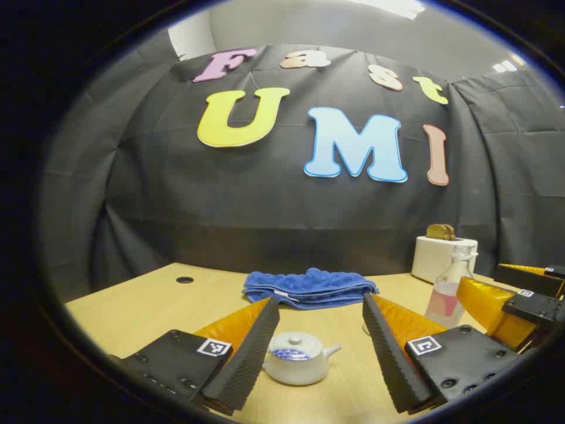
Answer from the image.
**Question:** From this vantage point, how far off is pixel (385, 180) (cm)? A rough figure will do.
**Answer:** Roughly 58 centimeters

**Question:** does pixel (435, 153) sit further than 30 centimeters away from the lens
**Answer:** Yep

**Question:** Which one is closer to the lens, pixel (384, 162) or pixel (228, 300), in this image?
**Answer:** Pixel (228, 300)

**Question:** Camera distance of pixel (292, 192) (cm)? A rough figure will do.
**Answer:** Roughly 61 centimeters

**Question:** How far are pixel (419, 237) and pixel (287, 194) from each other (cm)? A rough figure will do.
**Answer:** Roughly 49 centimeters

